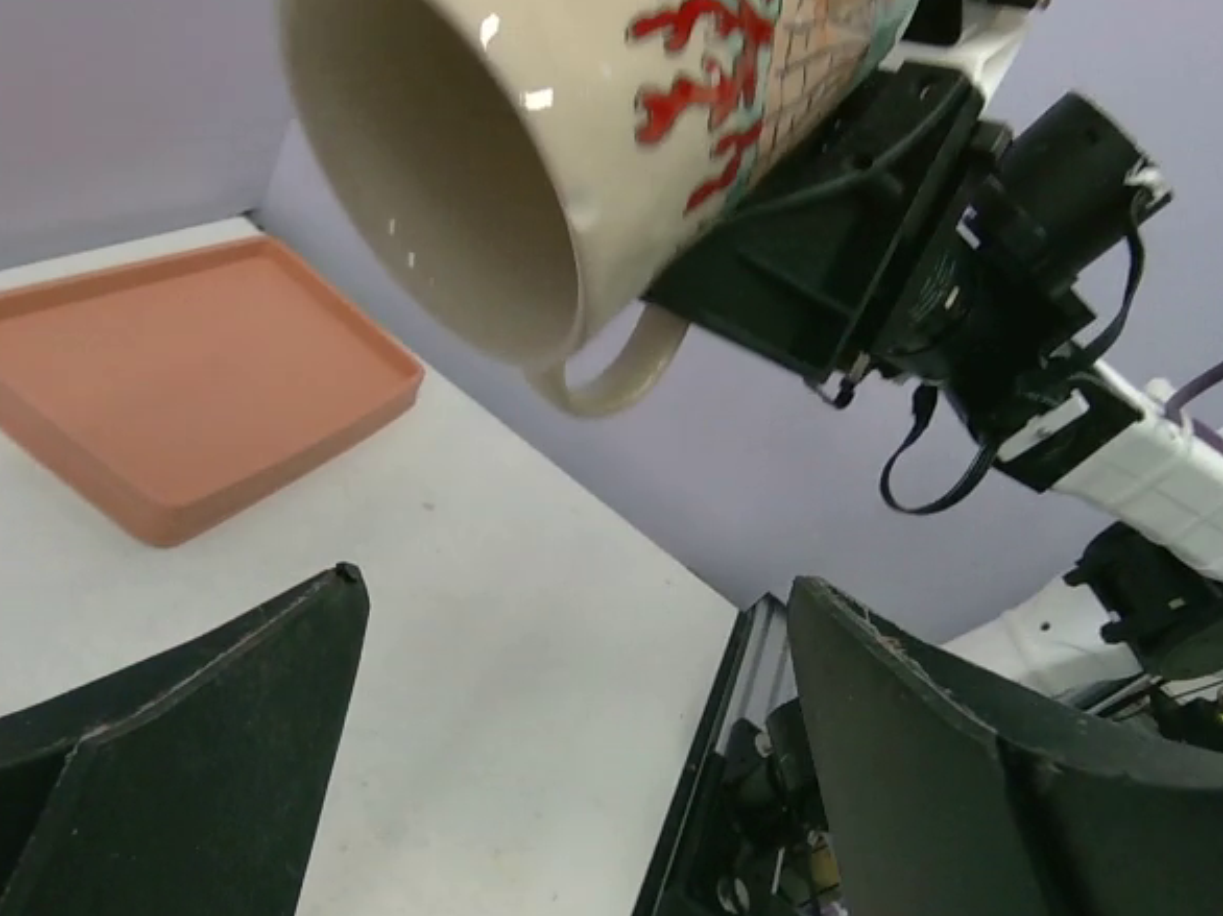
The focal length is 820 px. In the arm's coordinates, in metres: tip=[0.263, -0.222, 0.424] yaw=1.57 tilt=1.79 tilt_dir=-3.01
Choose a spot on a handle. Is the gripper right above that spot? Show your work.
Handle: at (656, 339)
Spot straight below the gripper: below the picture
Offset right in the picture: about 0.021 m
Offset up in the picture: about 0.118 m
Picture right, in the arm's axes = (cos(yaw), sin(yaw)) = (cos(1.57), sin(1.57)) = (0.001, 1.000)
Picture up, in the arm's axes = (-sin(yaw), cos(yaw)) = (-1.000, 0.001)
Move = offset right * picture right + offset up * picture up = 0.021 * (0.001, 1.000) + 0.118 * (-1.000, 0.001) = (-0.118, 0.021) m
Goal = tip + move = (0.263, -0.222) + (-0.118, 0.021) = (0.145, -0.201) m
Distance to move = sqrt((-0.118)^2 + 0.021^2) = 0.120 m
Lined up (within 0.02 m)? 0.120 >= 0.02, so no
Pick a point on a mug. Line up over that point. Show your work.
Mug: at (618, 88)
Spot straight below the gripper: below the picture
Offset right in the picture: about -0.032 m
Offset up in the picture: about 0.049 m
Picture right, in the arm's axes = (cos(yaw), sin(yaw)) = (cos(1.57), sin(1.57)) = (0.001, 1.000)
Picture up, in the arm's axes = (-sin(yaw), cos(yaw)) = (-1.000, 0.001)
Move = offset right * picture right + offset up * picture up = -0.032 * (0.001, 1.000) + 0.049 * (-1.000, 0.001) = (-0.049, -0.032) m
Goal = tip + move = (0.263, -0.222) + (-0.049, -0.032) = (0.214, -0.254) m
Distance to move = sqrt((-0.049)^2 + (-0.032)^2) = 0.059 m
Already lined up (within 0.02 m)? 0.059 >= 0.02, so no
